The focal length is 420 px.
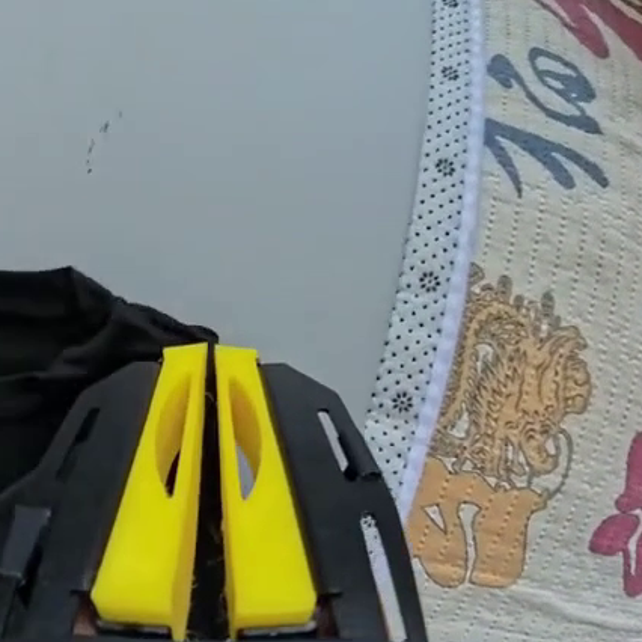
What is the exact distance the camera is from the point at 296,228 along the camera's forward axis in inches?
11.55

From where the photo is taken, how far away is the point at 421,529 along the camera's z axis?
29.0 centimetres

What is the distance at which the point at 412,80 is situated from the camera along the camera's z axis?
0.31 metres

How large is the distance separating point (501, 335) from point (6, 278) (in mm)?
386

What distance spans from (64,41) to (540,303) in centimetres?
47.4

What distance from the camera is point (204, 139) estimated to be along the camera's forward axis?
0.30m

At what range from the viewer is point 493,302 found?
0.30 m

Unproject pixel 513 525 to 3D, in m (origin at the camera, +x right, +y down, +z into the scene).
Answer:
(0.154, 0.147, 0.291)

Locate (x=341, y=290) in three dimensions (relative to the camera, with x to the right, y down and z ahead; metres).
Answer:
(0.014, -0.021, 0.291)

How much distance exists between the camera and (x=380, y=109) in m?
0.31

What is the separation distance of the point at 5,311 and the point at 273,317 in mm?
219

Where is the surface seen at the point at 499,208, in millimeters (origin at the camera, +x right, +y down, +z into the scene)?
(137, -84, 310)

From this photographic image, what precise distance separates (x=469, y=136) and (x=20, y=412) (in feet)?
1.35

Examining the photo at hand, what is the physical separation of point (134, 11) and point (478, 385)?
43.2 centimetres

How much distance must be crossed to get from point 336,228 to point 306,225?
0.02 metres

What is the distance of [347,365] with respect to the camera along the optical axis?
28.8 cm

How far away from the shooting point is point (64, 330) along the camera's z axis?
274 mm

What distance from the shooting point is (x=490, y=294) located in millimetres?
305
